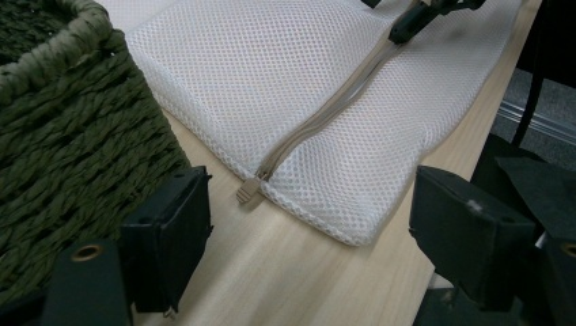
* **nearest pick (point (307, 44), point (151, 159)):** point (151, 159)
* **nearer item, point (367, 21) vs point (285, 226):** point (285, 226)
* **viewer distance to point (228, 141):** 20 centimetres
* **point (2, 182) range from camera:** 8 centimetres
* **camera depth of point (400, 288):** 16 centimetres
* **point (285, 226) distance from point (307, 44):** 15 centimetres
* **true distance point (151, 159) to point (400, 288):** 14 centimetres
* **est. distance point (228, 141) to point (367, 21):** 17 centimetres
